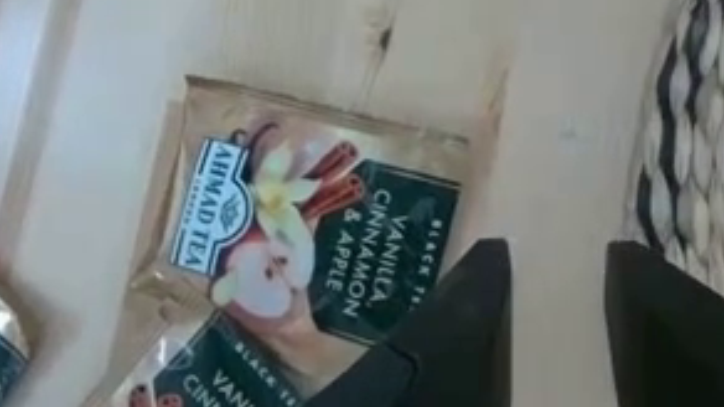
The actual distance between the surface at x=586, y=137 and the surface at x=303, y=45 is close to 7.7 cm.
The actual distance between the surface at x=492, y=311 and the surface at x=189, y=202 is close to 13.9 cm.
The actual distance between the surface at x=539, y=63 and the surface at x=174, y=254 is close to 10.2 cm.
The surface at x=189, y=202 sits 21.0 cm from the camera.
